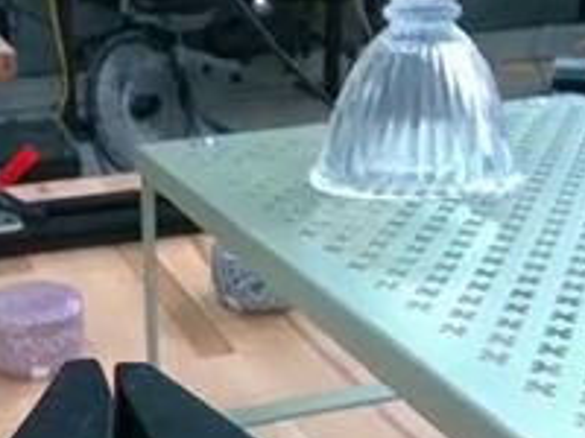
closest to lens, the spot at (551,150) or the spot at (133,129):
the spot at (551,150)
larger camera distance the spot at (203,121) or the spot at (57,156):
the spot at (203,121)
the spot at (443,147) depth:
1.1 feet
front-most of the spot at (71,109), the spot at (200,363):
the spot at (200,363)
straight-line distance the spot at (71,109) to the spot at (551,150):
11.9 feet
